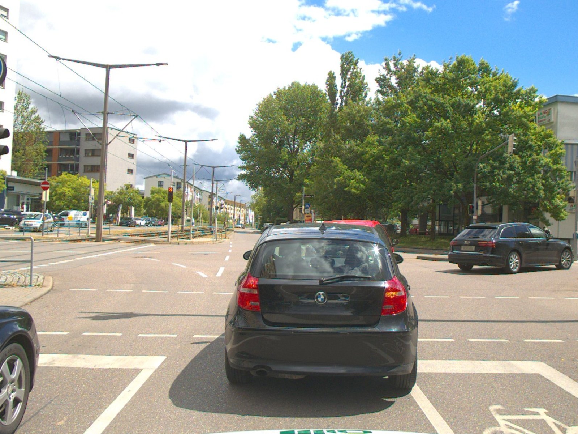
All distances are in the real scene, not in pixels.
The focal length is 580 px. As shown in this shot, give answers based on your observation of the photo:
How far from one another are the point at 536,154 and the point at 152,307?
40233mm

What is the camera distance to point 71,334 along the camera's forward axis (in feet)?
24.2

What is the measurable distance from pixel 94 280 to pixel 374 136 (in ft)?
121

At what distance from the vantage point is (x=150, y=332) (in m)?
7.51

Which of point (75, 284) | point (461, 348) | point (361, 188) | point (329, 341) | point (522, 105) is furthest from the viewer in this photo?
point (361, 188)

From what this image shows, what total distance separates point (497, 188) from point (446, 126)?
4875mm

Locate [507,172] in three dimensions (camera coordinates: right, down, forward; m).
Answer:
(12.93, -2.51, 34.47)

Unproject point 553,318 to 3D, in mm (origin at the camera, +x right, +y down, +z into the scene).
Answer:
(4090, 1493, 8975)

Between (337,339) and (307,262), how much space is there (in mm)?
1677

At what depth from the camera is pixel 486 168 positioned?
34.2 metres

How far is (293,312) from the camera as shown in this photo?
15.2 feet

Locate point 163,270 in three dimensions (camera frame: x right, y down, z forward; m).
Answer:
(-3.47, 1.41, 16.24)

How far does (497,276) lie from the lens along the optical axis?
1580 centimetres

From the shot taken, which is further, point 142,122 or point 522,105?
point 522,105

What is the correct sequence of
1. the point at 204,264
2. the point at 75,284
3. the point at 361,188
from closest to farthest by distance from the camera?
1. the point at 75,284
2. the point at 204,264
3. the point at 361,188

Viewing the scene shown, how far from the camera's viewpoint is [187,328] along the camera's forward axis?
7.82 metres

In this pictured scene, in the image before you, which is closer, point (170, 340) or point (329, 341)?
point (329, 341)

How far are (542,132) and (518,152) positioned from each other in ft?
12.9

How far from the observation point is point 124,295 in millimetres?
10892

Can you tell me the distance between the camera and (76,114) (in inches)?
1304

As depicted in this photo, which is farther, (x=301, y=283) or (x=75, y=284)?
(x=75, y=284)

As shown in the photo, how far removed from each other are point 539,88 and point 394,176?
39.1 ft

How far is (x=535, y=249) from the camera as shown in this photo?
57.4 feet
